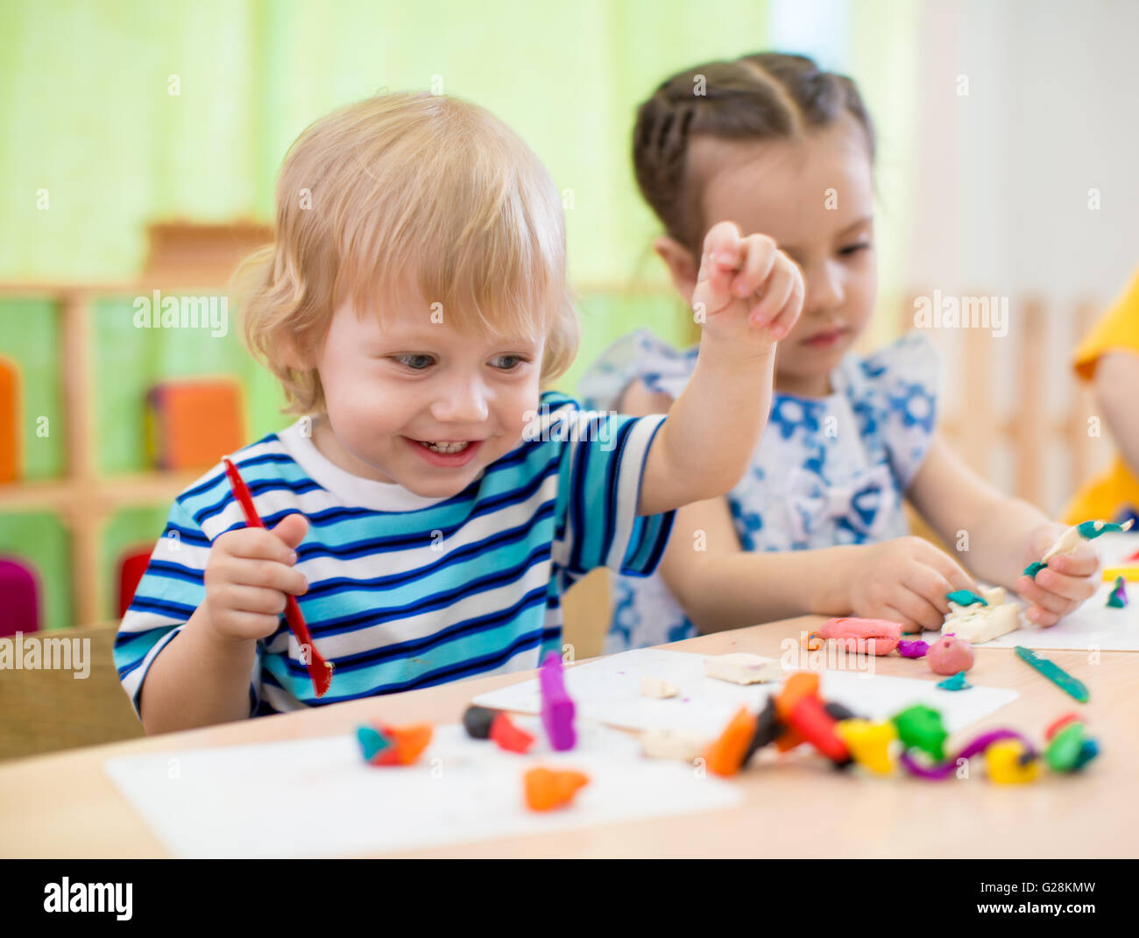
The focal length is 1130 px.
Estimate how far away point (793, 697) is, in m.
0.47
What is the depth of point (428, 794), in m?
0.42
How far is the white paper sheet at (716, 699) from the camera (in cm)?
55.9
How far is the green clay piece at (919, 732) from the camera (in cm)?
44.8
